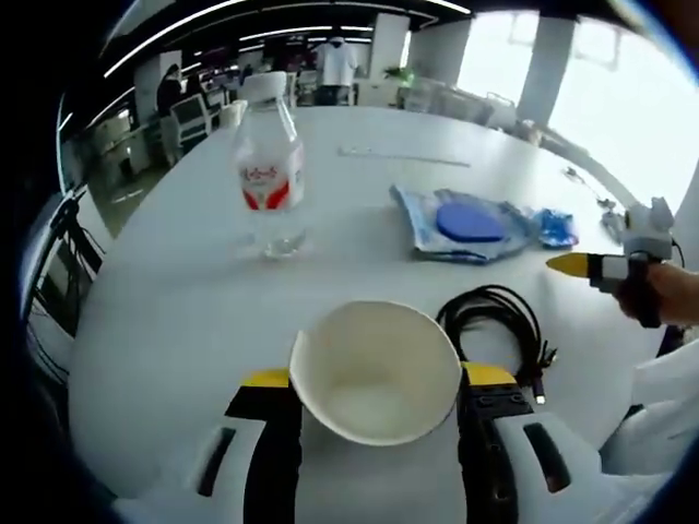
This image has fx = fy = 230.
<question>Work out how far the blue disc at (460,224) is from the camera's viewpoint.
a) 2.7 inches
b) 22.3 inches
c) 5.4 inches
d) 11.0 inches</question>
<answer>d</answer>
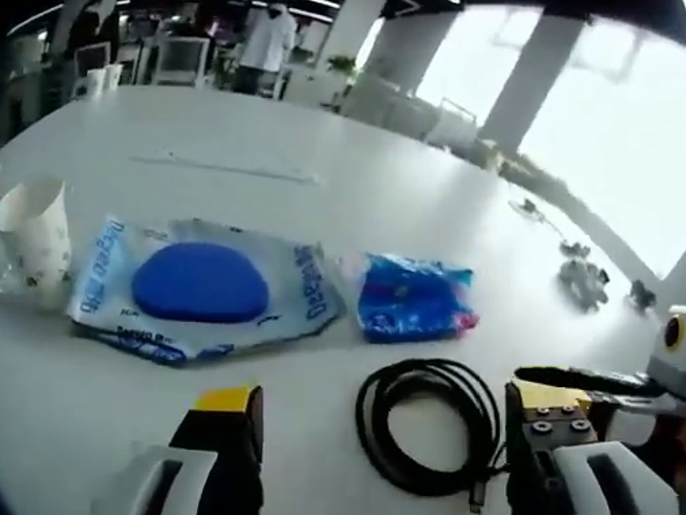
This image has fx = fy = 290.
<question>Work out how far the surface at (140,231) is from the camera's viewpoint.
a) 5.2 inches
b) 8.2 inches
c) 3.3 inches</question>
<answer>b</answer>
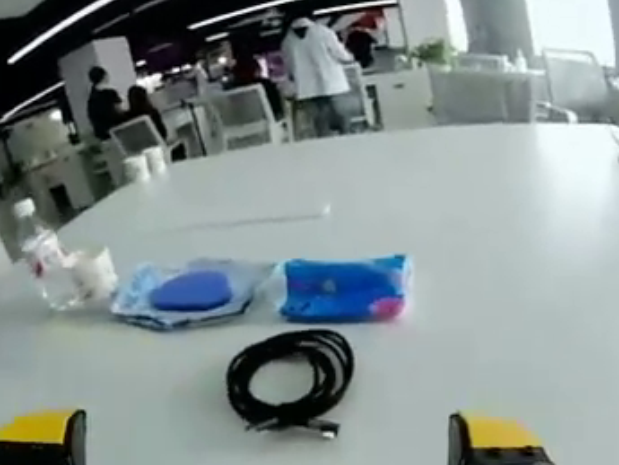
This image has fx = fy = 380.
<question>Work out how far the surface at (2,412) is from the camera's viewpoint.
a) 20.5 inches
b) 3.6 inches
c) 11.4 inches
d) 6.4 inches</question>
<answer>c</answer>
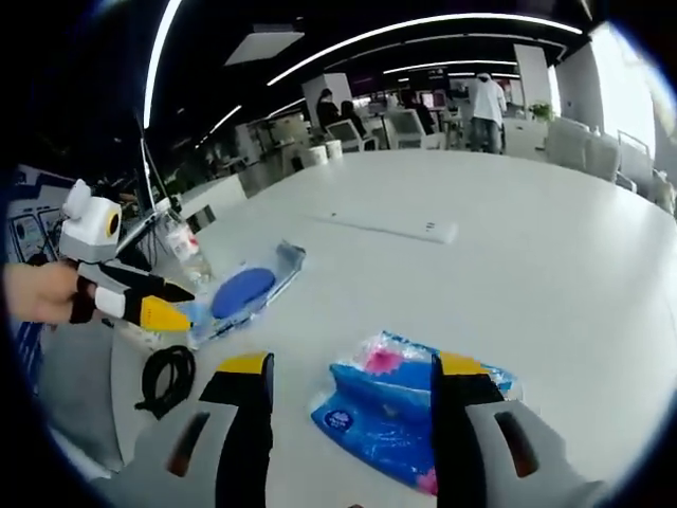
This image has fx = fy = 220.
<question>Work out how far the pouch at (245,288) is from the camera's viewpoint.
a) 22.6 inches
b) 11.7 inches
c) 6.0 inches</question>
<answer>b</answer>
